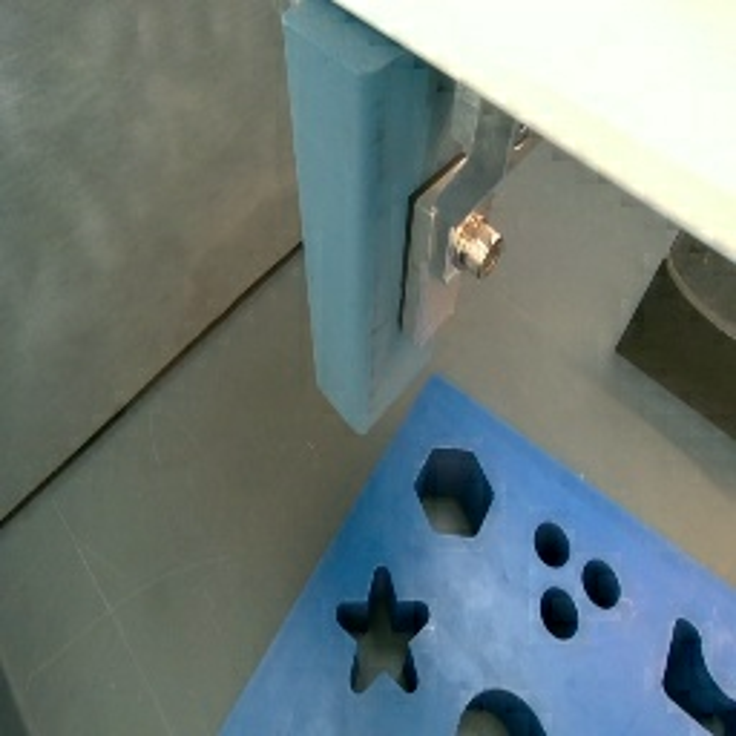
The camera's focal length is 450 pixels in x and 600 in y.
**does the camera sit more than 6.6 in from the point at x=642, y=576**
Yes.

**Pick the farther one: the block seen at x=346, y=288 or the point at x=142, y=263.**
The point at x=142, y=263 is the farther one.

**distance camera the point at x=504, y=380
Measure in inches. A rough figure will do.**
14 in or so.

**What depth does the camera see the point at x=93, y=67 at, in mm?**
About 316 mm from the camera.

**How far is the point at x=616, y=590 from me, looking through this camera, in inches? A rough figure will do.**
That's 9 in.

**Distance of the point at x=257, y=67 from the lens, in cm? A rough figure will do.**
Depth: 38 cm.

